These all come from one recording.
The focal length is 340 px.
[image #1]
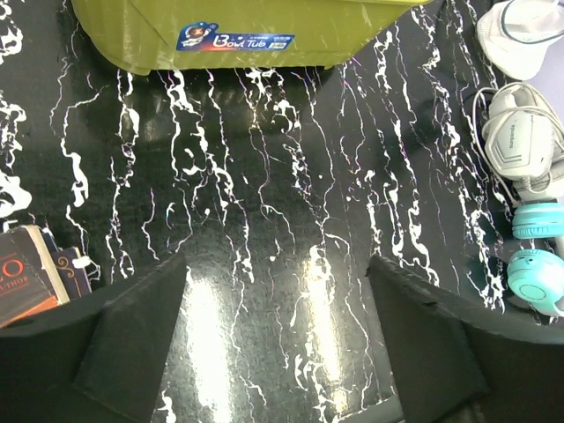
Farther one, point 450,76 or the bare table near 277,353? point 450,76
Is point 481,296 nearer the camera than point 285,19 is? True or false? false
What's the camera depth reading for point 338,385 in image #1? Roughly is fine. roughly 397 millimetres
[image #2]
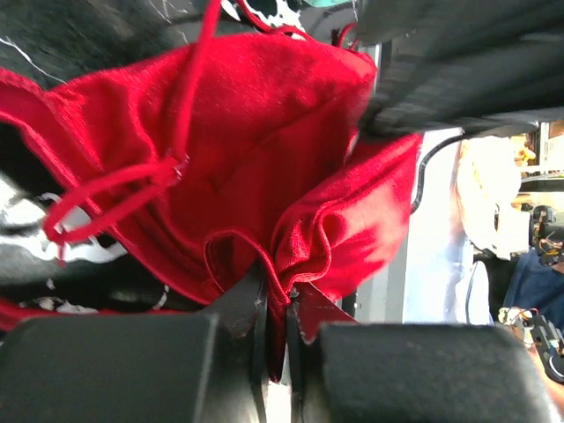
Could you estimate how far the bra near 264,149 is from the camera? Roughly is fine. roughly 146 millimetres
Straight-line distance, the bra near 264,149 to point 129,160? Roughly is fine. roughly 53 millimetres
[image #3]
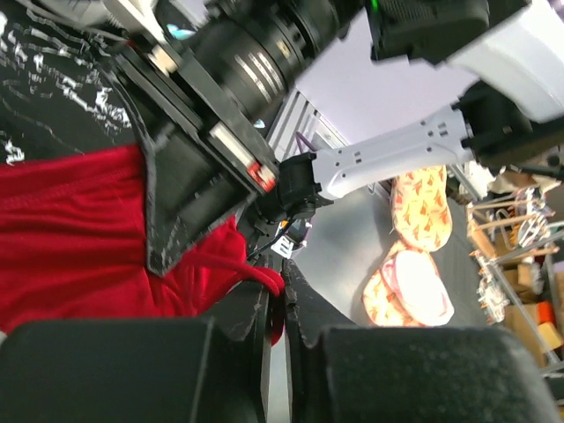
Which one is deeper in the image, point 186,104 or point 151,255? point 151,255
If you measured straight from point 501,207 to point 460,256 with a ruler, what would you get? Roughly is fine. roughly 894 millimetres
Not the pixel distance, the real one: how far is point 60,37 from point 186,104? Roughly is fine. roughly 418 millimetres
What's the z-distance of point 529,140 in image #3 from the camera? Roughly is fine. roughly 342 millimetres
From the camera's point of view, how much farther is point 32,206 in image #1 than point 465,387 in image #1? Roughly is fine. roughly 241 millimetres
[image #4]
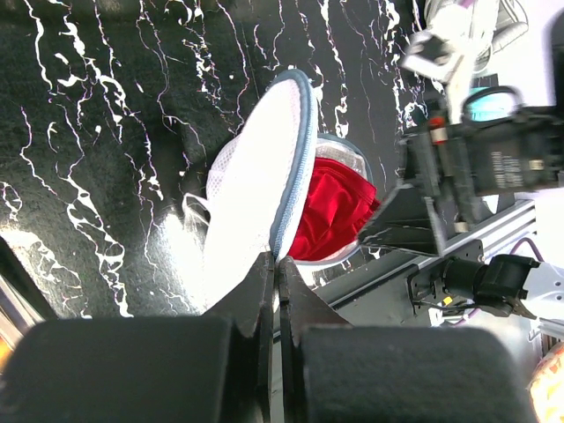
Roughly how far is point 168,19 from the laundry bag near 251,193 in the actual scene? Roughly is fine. roughly 281 millimetres
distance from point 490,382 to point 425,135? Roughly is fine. roughly 224 millimetres
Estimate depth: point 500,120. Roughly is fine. roughly 253 millimetres
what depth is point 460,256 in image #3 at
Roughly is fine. roughly 3067 millimetres
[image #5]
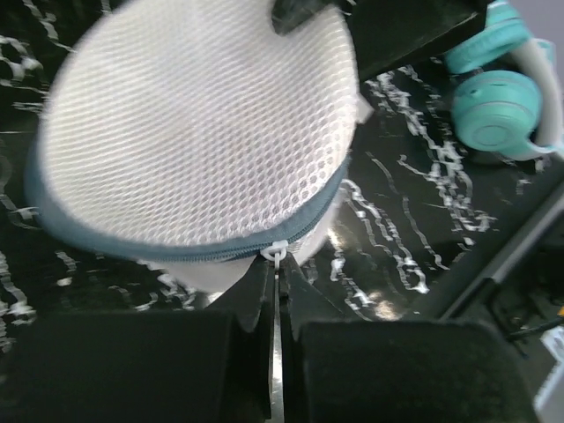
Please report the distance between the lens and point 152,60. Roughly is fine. roughly 154 millimetres
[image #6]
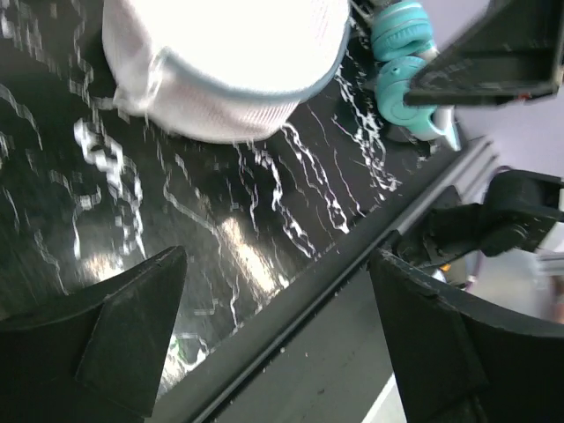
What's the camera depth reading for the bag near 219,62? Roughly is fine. roughly 195 millimetres
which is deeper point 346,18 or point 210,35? point 346,18
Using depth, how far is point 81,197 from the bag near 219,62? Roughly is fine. roughly 141 millimetres
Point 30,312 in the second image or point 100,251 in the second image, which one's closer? point 30,312 in the second image
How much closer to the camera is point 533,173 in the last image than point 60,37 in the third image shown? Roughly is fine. 70 millimetres
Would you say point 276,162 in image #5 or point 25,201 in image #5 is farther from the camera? point 25,201 in image #5
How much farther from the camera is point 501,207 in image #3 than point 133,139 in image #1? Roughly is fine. 3145 millimetres
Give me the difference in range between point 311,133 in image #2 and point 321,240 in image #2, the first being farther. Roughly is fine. roughly 37 millimetres
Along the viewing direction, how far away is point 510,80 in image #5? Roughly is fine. roughly 338 millimetres
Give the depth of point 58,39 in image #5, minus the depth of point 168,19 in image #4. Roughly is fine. -75 millimetres
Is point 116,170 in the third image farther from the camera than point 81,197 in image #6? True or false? false
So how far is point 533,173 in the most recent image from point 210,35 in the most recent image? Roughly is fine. roughly 376 millimetres
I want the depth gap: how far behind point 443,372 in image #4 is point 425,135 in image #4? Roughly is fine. roughly 198 millimetres
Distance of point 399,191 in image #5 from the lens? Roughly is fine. roughly 358 millimetres
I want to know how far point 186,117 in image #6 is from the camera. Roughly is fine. roughly 247 millimetres
